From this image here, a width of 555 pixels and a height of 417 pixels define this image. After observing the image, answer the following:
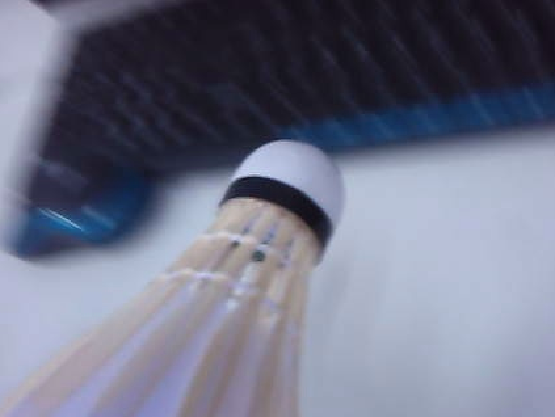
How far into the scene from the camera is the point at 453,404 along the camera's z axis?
0.193 metres

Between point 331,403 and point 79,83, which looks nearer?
point 331,403

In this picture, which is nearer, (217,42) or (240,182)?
(240,182)

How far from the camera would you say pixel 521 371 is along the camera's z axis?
0.625ft

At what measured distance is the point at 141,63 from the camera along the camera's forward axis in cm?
41.2

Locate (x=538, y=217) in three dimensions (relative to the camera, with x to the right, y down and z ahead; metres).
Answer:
(0.106, 0.003, 0.233)

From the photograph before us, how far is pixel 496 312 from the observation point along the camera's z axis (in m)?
0.210

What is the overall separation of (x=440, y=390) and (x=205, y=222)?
173mm

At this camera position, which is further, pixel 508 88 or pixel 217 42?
pixel 217 42

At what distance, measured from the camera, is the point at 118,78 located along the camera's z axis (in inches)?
16.41

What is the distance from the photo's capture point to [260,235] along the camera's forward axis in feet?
0.367

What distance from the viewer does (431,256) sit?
243 millimetres

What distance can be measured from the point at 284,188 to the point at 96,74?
0.345 meters

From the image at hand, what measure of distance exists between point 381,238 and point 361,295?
32 mm

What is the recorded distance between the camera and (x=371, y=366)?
0.218 m

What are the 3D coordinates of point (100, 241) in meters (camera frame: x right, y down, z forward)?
(-0.094, 0.018, 0.332)

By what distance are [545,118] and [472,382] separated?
121 mm

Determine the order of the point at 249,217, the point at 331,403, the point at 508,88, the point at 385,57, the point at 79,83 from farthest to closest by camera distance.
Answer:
the point at 79,83, the point at 385,57, the point at 508,88, the point at 331,403, the point at 249,217

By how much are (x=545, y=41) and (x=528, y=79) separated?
2.0cm

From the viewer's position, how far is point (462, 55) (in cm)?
27.9

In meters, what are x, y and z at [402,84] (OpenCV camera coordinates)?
(0.061, -0.060, 0.291)

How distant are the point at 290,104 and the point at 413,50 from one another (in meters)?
0.071

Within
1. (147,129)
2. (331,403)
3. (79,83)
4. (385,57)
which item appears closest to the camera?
(331,403)
